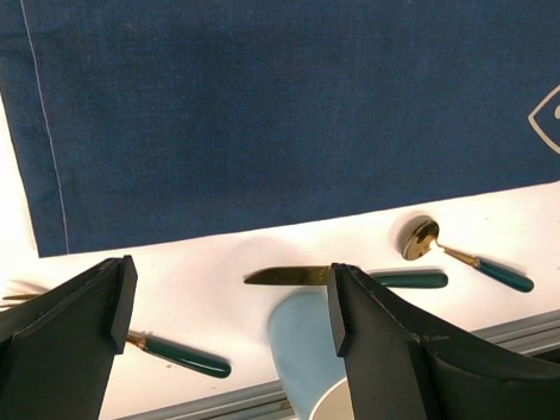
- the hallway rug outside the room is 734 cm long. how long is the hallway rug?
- 734 cm
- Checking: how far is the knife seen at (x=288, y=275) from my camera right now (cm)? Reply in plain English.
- It's about 37.1 cm away.
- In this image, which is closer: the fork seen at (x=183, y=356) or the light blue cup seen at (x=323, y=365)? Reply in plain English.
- The light blue cup is the nearer one.
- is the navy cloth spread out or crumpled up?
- it's spread out flat.
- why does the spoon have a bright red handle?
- the spoon's handle is actually dark green, not red.
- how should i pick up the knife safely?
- grab it by the handle and keep clear of the blade.
